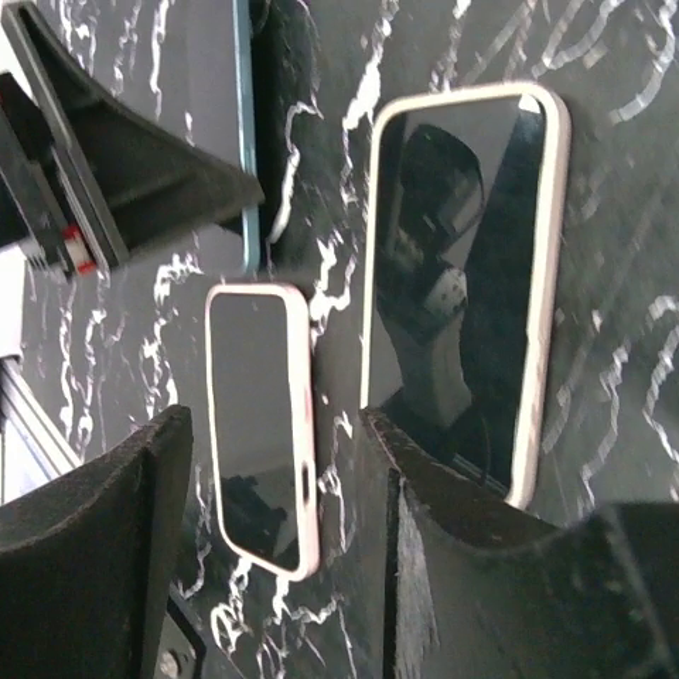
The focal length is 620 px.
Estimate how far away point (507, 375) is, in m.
0.213
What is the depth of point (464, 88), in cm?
22.4
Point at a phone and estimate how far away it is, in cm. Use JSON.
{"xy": [256, 311], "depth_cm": 31.1}
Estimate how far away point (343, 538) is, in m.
0.301
